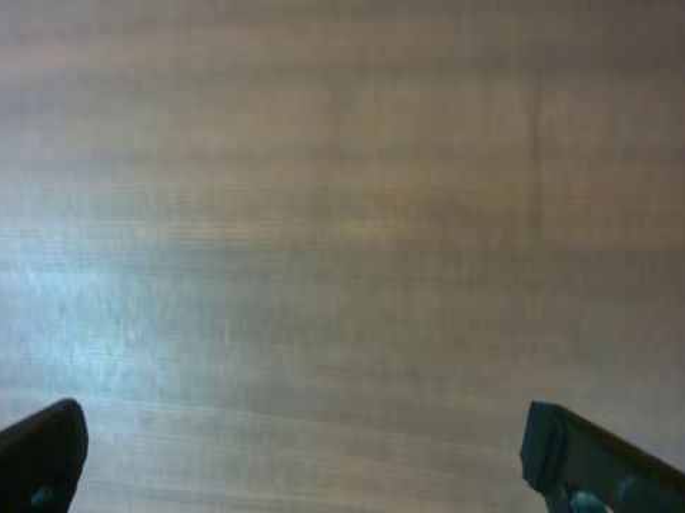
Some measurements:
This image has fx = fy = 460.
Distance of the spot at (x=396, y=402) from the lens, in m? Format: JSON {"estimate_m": 0.212}
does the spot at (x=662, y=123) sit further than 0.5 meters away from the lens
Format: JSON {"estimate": false}
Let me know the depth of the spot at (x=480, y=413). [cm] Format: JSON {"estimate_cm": 20.8}
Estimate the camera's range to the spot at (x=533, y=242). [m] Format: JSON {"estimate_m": 0.231}
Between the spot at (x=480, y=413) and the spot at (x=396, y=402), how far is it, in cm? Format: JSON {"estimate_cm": 3.7}
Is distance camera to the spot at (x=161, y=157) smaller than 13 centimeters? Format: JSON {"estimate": false}
